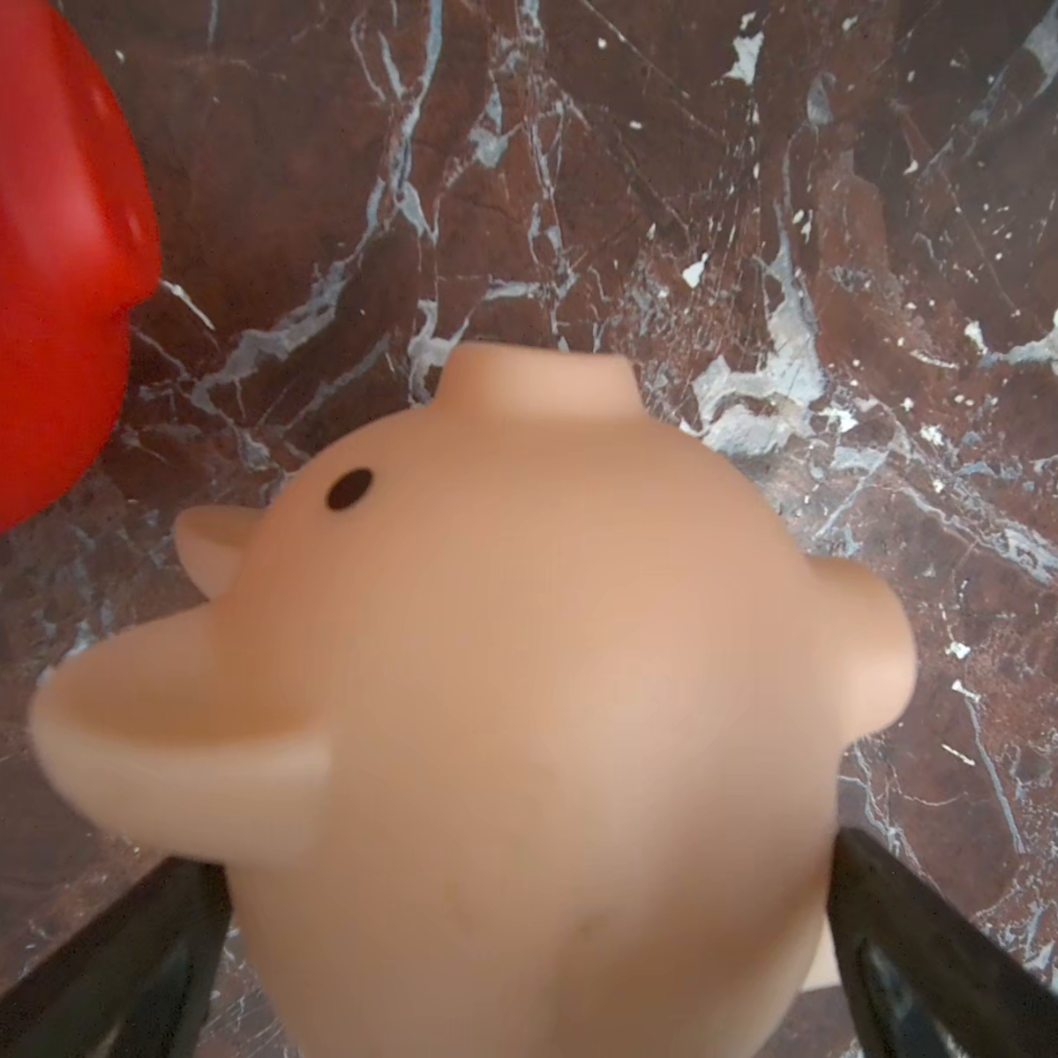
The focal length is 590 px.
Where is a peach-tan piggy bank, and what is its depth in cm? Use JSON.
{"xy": [496, 718], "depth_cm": 6.3}
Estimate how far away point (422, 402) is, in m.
0.15
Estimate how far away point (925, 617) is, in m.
0.19
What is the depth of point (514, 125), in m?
0.14
